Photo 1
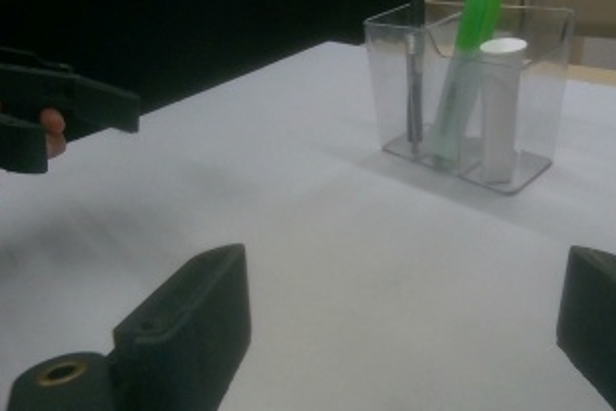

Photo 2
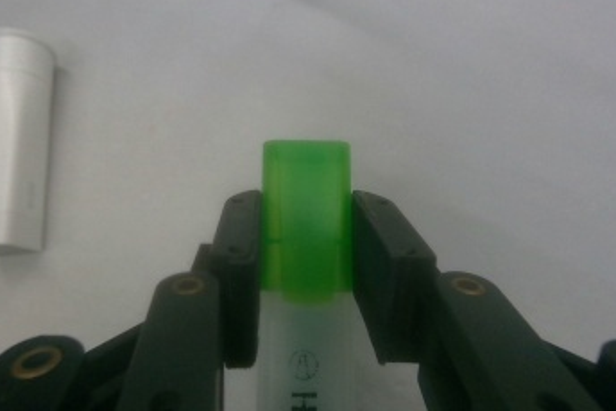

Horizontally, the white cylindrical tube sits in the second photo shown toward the left.
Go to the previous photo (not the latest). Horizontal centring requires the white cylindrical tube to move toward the left.
